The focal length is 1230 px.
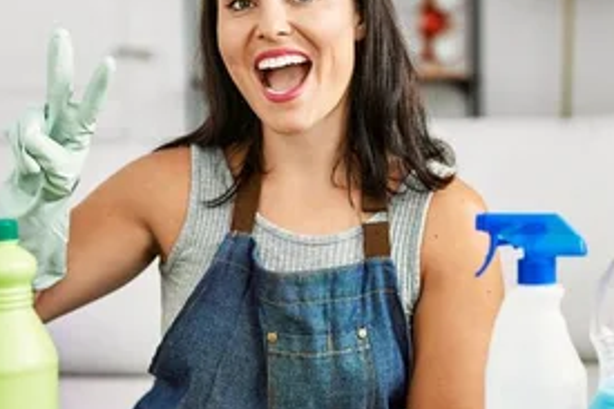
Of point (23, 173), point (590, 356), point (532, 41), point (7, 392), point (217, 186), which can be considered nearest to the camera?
point (7, 392)

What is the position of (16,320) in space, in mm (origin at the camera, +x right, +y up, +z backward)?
(-201, -80, -840)

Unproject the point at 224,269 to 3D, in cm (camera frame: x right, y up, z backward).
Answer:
(-8, -7, -123)

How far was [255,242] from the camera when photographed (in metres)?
1.24

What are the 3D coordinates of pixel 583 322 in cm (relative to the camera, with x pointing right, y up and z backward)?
(52, -22, -230)

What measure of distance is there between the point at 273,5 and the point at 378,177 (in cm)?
20

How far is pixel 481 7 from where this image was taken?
4020 millimetres

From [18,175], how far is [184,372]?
0.91 feet

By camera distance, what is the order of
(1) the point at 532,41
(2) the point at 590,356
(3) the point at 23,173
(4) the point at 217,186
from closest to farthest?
(3) the point at 23,173 < (4) the point at 217,186 < (2) the point at 590,356 < (1) the point at 532,41

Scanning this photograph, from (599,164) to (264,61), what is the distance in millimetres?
1346

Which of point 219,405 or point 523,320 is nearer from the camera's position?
point 523,320

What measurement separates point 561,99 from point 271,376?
9.82 feet

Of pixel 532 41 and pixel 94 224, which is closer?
pixel 94 224

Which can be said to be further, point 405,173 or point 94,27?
point 94,27

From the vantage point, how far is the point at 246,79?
3.95ft

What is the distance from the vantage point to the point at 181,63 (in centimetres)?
406

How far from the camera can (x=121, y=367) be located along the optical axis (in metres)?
2.23

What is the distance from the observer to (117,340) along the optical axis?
2216 mm

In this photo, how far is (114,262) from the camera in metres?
1.32

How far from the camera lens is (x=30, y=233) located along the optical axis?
3.75ft

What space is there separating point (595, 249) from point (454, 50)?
176 cm

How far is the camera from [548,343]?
0.83 metres

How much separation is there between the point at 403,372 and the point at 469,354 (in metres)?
0.07
